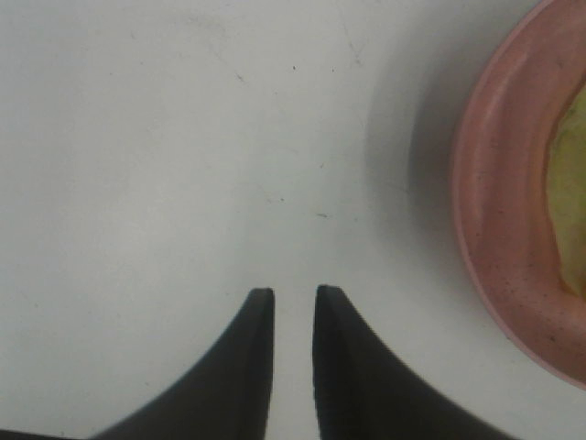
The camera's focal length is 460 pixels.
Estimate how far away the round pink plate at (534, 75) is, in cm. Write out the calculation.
Real span ≈ 16.3 cm
Edges: (519, 25), (519, 345)
Apparent span = 345 - 25 = 320 px
Distance = focal length × real span / apparent span = 460 × 16.3 / 320 = 23.4 cm
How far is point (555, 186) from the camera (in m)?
0.232
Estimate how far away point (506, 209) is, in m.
0.247
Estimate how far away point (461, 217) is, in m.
0.246
